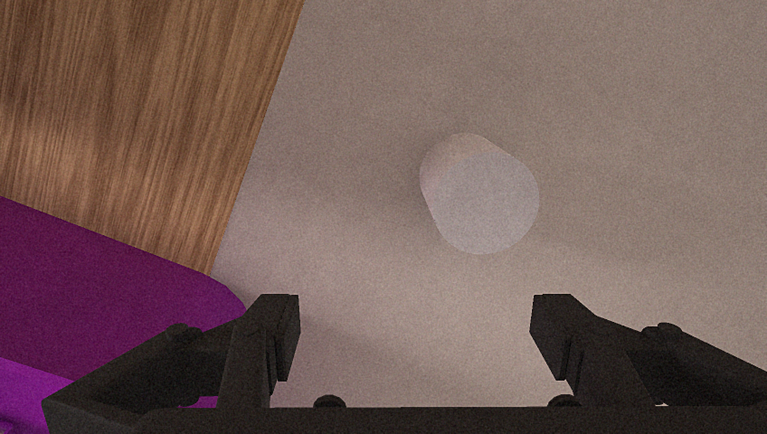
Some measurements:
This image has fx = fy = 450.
Pixel (516, 18) lies to the gripper's right.
The gripper's remaining advance to be level with the cylinder at (478, 193) is 4 cm.
Relative to where the gripper currently aims, the cylinder at (478, 193) lies 2 cm to the right and 2 cm up.
Counting only the direction the gripper points, pixel (430, 357) is ahead of the jaw tips by 8 cm.
Relative to the gripper, pixel (430, 357) is on the right.
The axial distance from the jaws to pixel (69, 119) is 7 cm.
Ignoring sideways offset, pixel (516, 18) is ahead of the fingertips along the approach axis by 8 cm.
Relative to my fingers, pixel (69, 119) is on my left.
